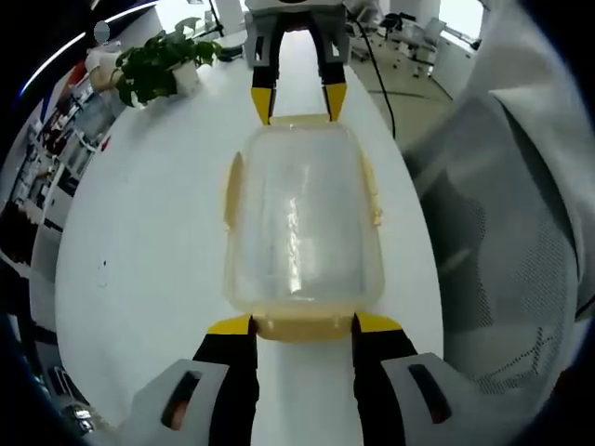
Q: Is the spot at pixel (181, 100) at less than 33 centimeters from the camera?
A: No.
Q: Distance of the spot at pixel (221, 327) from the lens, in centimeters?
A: 8.6 centimeters.
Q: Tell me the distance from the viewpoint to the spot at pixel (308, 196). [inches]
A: 8.5 inches.
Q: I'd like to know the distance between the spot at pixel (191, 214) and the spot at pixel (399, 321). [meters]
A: 0.324 meters.
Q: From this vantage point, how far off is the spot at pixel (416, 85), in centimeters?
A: 164.5 centimeters.
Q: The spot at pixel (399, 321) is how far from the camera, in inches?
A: 7.5 inches.
